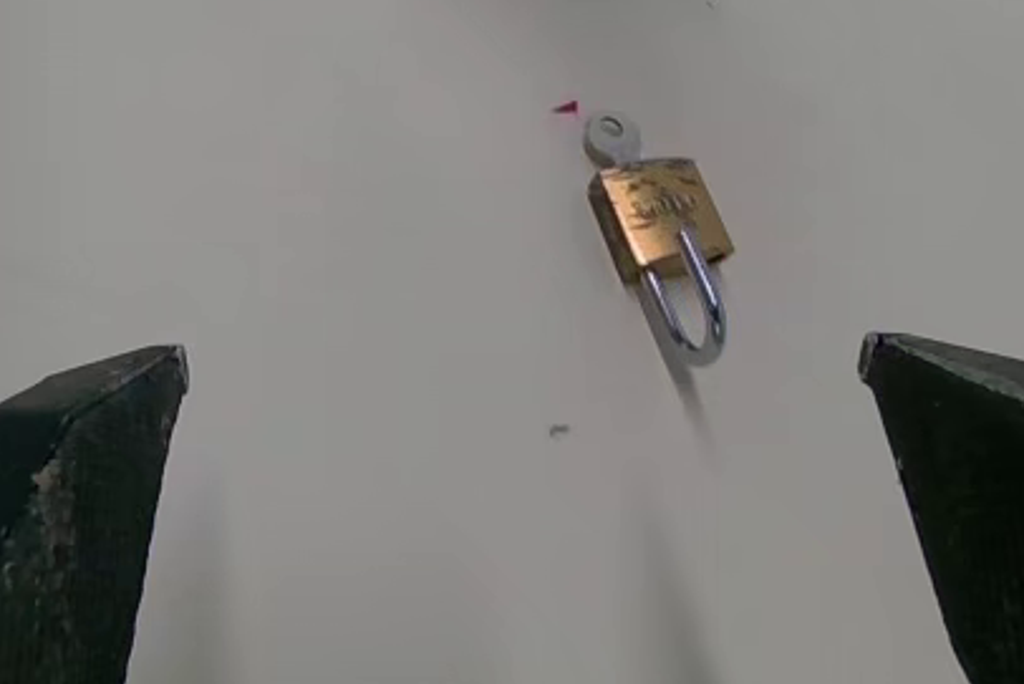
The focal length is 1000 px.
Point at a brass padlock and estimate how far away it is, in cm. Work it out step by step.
Pixel: (654, 208)
Endpoints: (611, 256), (718, 211)
Apparent size = sqrt((718 - 611)^2 + (256 - 211)^2) = 116 px
Physical size: about 2.5 cm
Depth = focal length * physical size / apparent size = 1000 * 2.5 / 116 = 21.6 cm
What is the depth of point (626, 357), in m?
0.201
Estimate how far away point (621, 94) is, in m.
0.233
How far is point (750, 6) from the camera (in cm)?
25.7
